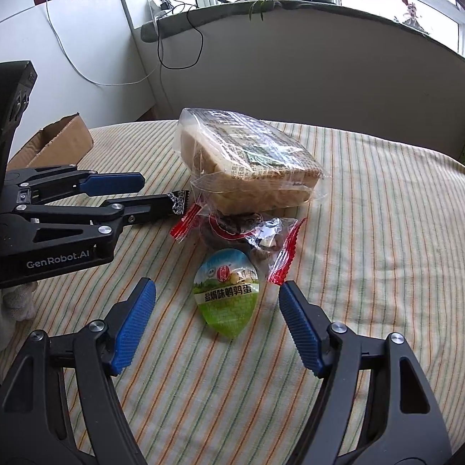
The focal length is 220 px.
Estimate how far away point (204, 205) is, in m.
0.139
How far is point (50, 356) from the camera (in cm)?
5.4
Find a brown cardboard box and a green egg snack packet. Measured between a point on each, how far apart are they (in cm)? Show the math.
Brown cardboard box: pixel (65, 141), depth ≈ 25.4 cm
Green egg snack packet: pixel (226, 284), depth ≈ 12.1 cm
Offset in the image plane ≈ 27.7 cm
Depth offset = 25.4 - 12.1 = 13.3 cm
Distance = sqrt(offset in the image plane^2 + depth offset^2) = sqrt(27.7^2 + 13.3^2) = 30.7 cm
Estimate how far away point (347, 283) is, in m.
0.122
